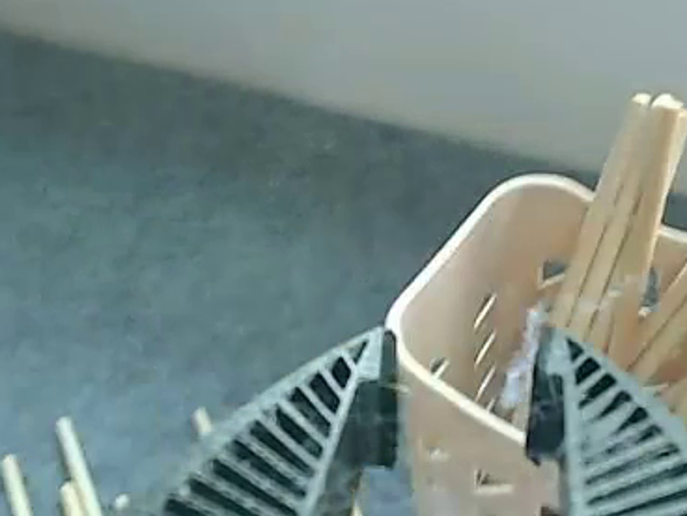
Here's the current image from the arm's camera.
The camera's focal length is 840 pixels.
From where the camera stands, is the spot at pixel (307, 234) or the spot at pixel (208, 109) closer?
the spot at pixel (307, 234)
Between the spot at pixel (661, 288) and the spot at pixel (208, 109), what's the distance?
~38.2 cm
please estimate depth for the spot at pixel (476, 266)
~21.1 cm
